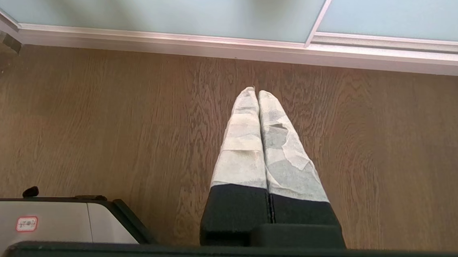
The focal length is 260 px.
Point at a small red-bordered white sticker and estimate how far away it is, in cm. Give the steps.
Location: (28, 222)
Edge pixels: (16, 224), (37, 224)
Span in pixels = 37 - 16 = 21 px
Real span ≈ 3.2 cm
Depth = focal length × real span / span in pixels = 260 × 3.2 / 21 = 39.6 cm
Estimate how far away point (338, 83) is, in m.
0.757
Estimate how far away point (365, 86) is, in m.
0.757
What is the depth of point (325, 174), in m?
0.689
